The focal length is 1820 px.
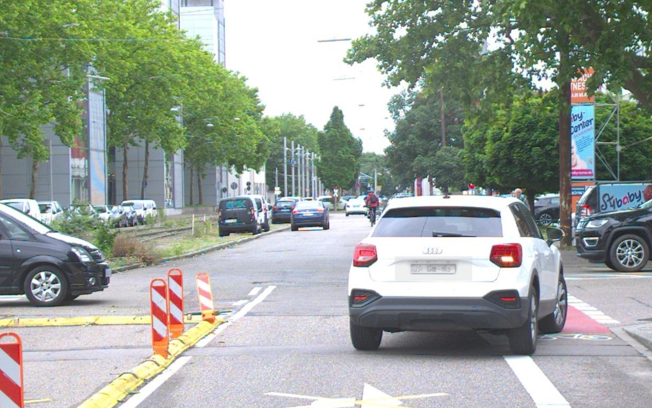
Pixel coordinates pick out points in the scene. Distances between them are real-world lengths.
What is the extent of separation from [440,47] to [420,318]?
25.8m

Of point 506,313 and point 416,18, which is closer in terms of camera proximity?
point 506,313

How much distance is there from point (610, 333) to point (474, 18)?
22.9 m

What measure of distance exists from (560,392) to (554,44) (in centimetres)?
2361

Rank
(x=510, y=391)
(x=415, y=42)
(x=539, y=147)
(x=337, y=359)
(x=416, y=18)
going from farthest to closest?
1. (x=539, y=147)
2. (x=415, y=42)
3. (x=416, y=18)
4. (x=337, y=359)
5. (x=510, y=391)

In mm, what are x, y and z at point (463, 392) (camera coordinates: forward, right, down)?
(14553, 1104, 1505)

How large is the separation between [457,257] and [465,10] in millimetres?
26131

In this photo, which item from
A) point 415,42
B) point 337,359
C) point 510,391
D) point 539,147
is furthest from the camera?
point 539,147

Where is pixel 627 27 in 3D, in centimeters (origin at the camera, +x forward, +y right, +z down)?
(4023, 669, -389)

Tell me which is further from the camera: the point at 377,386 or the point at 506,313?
the point at 506,313

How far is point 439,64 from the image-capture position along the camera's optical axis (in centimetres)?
4328

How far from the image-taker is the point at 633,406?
13.6 m

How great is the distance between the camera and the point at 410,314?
16.6 meters

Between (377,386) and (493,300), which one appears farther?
(493,300)

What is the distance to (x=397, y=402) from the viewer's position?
13.8m

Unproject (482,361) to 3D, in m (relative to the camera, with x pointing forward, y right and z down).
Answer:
(16.75, 1.45, 1.44)

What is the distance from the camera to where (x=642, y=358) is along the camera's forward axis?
17.4 meters

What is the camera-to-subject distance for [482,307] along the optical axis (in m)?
16.5

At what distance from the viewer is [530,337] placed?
55.2 ft

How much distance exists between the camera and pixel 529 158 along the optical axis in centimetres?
6388

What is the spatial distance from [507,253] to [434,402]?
3057mm

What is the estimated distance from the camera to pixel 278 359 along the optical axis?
679 inches

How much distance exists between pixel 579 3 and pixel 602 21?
1.23 metres
